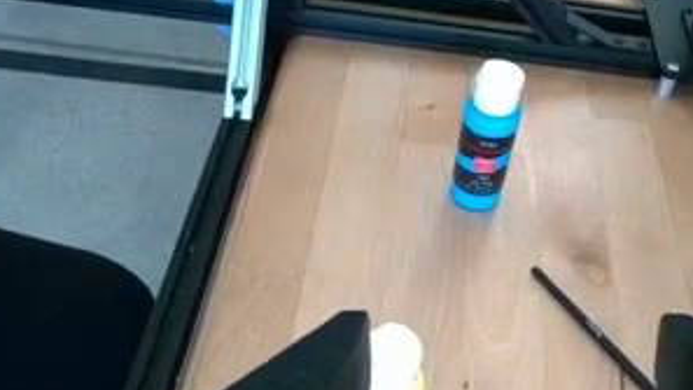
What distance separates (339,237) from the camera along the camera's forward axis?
0.473 meters

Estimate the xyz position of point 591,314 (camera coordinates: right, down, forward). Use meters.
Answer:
(0.146, 0.071, 0.434)

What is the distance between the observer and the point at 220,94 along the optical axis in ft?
6.185

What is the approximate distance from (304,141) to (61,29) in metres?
1.700

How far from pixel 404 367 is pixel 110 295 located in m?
0.437

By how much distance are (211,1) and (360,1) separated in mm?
118

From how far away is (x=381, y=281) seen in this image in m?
0.450

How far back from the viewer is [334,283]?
1.471ft

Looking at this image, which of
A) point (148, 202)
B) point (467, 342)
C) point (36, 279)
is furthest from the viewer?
point (148, 202)

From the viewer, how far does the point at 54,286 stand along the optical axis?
0.667 metres

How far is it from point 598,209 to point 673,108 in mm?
139

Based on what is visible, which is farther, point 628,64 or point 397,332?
point 628,64

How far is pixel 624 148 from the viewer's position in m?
0.535

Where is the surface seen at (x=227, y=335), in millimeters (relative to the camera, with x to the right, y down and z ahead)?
(-63, 77, 425)

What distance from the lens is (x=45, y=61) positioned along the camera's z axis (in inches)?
76.71

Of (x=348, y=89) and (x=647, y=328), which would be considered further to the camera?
(x=348, y=89)

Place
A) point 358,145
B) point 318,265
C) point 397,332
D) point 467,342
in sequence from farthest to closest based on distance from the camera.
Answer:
point 358,145 > point 318,265 > point 467,342 > point 397,332

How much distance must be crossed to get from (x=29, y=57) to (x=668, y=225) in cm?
180.6

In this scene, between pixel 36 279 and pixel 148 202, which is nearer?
pixel 36 279

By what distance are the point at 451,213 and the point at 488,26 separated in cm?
19.6

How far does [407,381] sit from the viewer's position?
0.301 m

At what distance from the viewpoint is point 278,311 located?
43.4 cm

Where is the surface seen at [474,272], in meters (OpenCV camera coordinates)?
(0.079, 0.047, 0.455)
